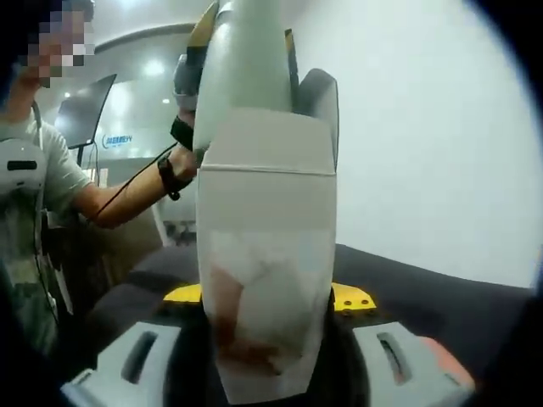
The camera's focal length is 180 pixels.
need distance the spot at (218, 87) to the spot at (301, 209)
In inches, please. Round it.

3 in

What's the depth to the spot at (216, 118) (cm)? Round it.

9 cm

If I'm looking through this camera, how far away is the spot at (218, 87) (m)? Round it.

0.09 m

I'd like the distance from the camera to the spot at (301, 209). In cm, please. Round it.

8 cm

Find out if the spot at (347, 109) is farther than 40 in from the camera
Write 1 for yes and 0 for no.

0

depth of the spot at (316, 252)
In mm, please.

79 mm

